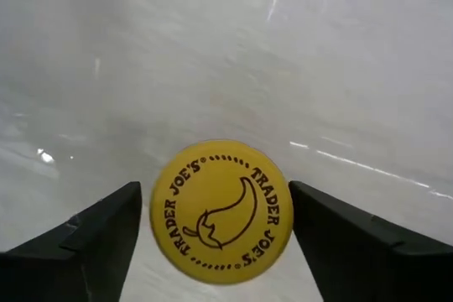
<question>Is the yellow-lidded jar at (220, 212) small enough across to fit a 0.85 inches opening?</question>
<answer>nope</answer>
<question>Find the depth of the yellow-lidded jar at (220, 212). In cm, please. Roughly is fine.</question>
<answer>9</answer>
